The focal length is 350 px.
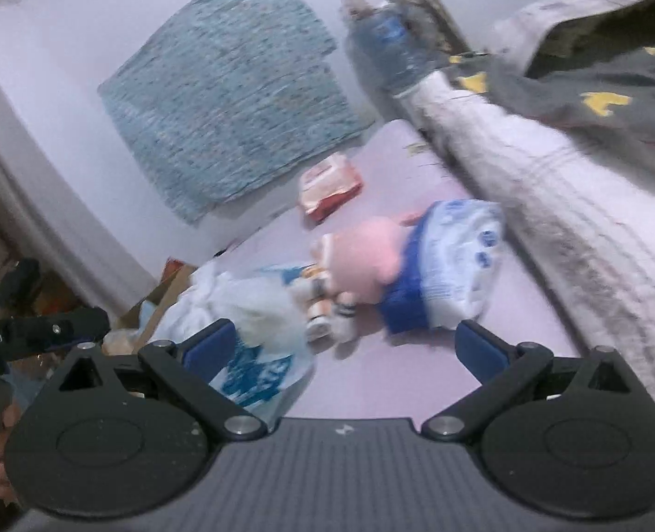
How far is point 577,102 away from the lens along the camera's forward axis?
0.211m

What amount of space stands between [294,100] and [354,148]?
402 millimetres

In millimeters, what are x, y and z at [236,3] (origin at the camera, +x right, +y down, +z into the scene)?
(-473, -1294, 1323)

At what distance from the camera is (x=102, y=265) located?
1.445 m

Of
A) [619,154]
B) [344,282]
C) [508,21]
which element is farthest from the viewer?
[508,21]

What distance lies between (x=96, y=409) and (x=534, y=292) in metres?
0.259

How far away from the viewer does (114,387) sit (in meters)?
0.066

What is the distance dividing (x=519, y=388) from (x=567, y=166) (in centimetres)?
21.4

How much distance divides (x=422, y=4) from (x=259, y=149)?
110.3cm

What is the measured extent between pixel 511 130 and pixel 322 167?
38.5 cm

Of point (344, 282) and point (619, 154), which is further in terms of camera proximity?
point (344, 282)

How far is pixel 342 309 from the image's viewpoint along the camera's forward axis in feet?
0.929

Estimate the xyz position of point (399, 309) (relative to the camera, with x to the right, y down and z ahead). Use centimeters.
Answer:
(5.3, 3.2, 25.0)

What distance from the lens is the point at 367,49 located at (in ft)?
4.369

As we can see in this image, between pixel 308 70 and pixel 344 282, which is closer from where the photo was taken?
pixel 344 282

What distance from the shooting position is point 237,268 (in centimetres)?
68.8

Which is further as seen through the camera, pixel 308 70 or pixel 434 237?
pixel 308 70

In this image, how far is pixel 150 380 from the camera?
80mm

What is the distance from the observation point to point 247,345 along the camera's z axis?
12.10 inches

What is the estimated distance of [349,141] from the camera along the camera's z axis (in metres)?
1.724

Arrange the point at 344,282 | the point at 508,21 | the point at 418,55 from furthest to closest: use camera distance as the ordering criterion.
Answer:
1. the point at 418,55
2. the point at 508,21
3. the point at 344,282

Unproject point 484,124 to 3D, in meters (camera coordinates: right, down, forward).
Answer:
(0.162, -0.144, 0.310)

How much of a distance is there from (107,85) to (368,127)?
1534mm
